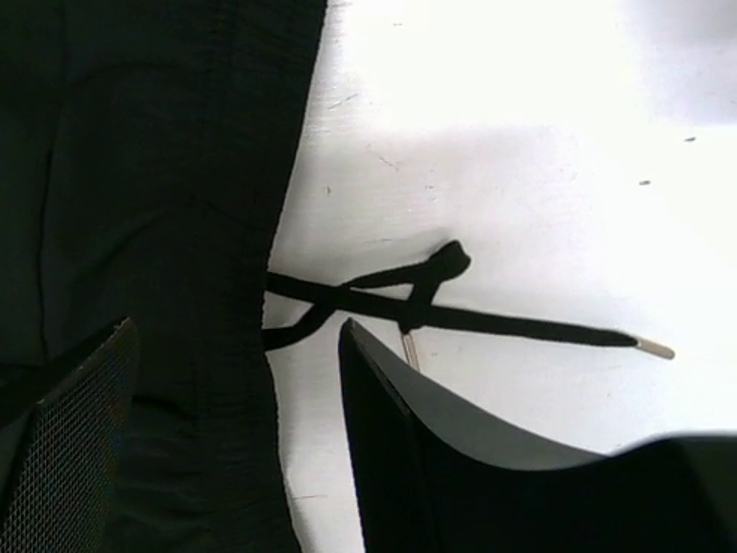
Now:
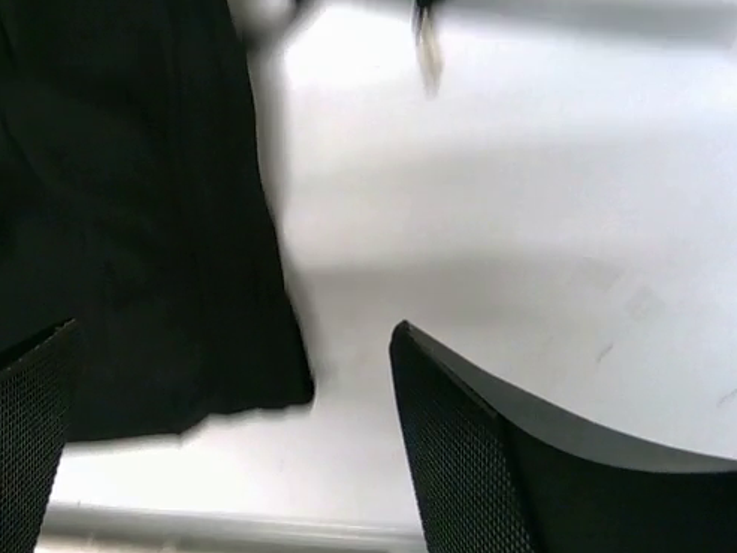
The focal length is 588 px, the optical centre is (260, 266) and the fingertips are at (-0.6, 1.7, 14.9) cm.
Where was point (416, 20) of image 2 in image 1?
[400, 343]
